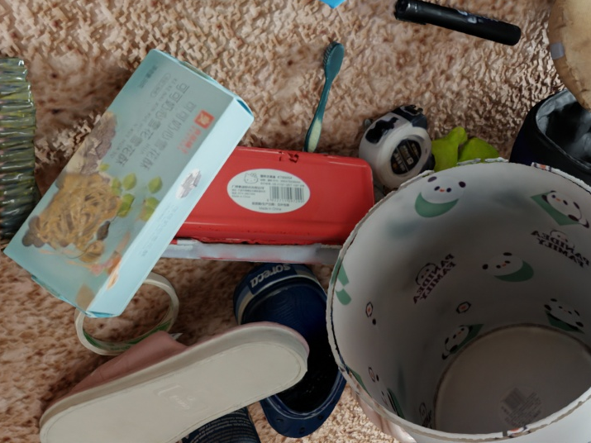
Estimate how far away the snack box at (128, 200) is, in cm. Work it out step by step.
Edges: (204, 73), (51, 295)
Actual span ~ 18.6 cm
Span in pixels = sqrt((204 - 51)**2 + (295 - 73)**2) = 270 px
Focal length ~ 760 px
Depth = focal length * actual span / span in pixels = 760 * 18.6 / 270 = 52.4 cm
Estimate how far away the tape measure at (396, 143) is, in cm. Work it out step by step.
Edges: (358, 157), (426, 119)
Actual span ~ 7.0 cm
Span in pixels = sqrt((426 - 358)**2 + (157 - 119)**2) = 78 px
Depth = focal length * actual span / span in pixels = 760 * 7.0 / 78 = 68.2 cm
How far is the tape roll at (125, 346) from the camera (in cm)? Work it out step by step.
Edges: (81, 343), (176, 292)
Actual span ~ 9.3 cm
Span in pixels = sqrt((176 - 81)**2 + (343 - 292)**2) = 108 px
Depth = focal length * actual span / span in pixels = 760 * 9.3 / 108 = 65.4 cm
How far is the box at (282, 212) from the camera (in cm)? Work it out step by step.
Edges: (162, 255), (369, 167)
Actual span ~ 18.8 cm
Span in pixels = sqrt((369 - 162)**2 + (255 - 167)**2) = 225 px
Depth = focal length * actual span / span in pixels = 760 * 18.8 / 225 = 63.5 cm
